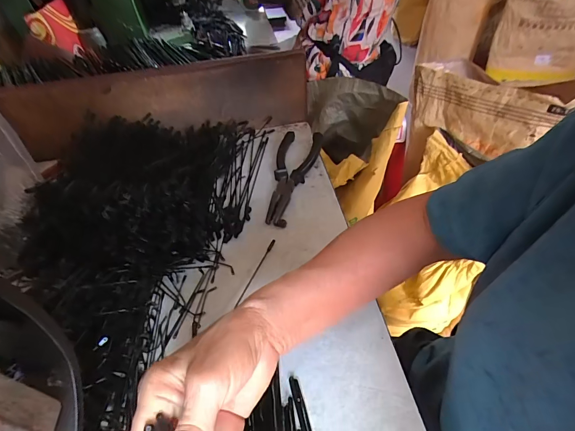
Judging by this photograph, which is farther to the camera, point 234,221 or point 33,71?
point 33,71

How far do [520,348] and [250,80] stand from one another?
46.0cm

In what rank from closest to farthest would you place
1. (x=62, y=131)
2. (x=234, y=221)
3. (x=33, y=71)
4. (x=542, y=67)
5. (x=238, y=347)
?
(x=238, y=347)
(x=234, y=221)
(x=62, y=131)
(x=33, y=71)
(x=542, y=67)

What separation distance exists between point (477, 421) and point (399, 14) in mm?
1959

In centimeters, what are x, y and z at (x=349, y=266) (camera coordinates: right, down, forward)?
(5.2, 4.3, 27.4)

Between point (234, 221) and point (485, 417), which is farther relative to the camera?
point (234, 221)

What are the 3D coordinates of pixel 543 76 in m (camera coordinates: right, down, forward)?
(1.087, -0.589, 1.379)

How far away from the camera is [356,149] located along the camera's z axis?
0.790m

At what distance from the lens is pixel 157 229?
0.358 meters

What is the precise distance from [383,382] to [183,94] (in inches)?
18.09

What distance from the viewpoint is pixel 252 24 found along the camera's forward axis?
89.8 cm

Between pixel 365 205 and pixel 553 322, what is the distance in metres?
0.491

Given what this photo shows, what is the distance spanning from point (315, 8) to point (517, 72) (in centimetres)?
109.5

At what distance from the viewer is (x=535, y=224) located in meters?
0.212

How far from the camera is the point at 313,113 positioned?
2.591 ft

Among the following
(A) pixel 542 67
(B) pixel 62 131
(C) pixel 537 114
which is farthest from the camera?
(A) pixel 542 67

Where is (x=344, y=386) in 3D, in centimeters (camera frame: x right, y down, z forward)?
(4.9, 14.4, 27.9)

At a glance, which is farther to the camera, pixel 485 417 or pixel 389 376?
pixel 389 376

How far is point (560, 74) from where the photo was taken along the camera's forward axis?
137.6 cm

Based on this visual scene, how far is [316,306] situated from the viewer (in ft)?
0.827

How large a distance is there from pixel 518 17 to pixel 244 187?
4.938 ft

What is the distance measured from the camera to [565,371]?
6.68 inches

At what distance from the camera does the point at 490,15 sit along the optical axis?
1.506 meters
